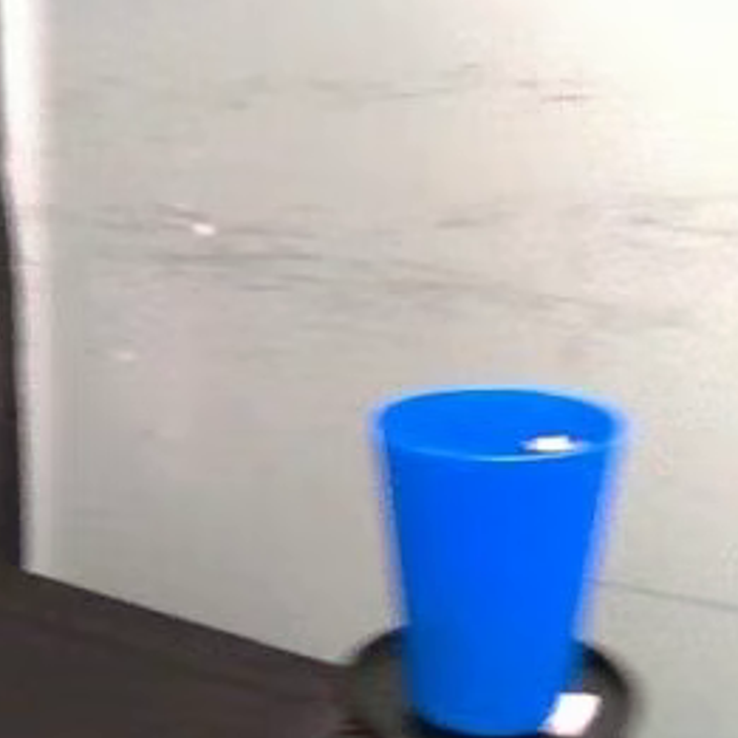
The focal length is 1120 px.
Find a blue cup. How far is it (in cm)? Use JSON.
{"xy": [493, 470], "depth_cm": 26.1}
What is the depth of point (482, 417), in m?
0.317
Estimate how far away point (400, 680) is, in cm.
32.7
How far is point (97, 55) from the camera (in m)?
0.934
